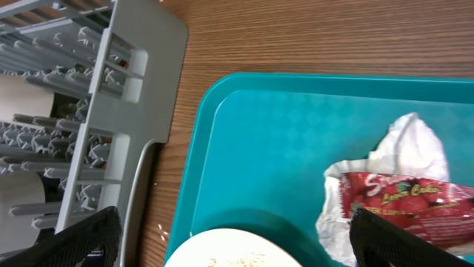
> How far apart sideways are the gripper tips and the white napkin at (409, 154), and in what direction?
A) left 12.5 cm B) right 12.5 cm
B
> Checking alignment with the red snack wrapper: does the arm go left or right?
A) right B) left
A
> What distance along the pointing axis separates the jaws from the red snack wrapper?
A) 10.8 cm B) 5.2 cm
B
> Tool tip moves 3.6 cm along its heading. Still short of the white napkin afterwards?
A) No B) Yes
B
